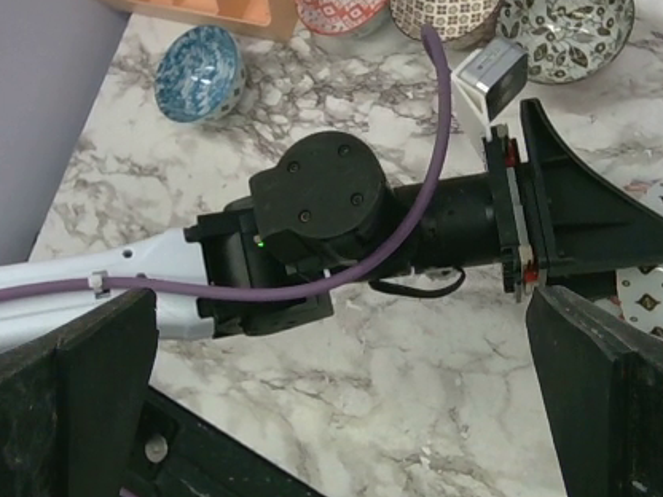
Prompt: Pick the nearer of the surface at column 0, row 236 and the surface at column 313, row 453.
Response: The surface at column 313, row 453

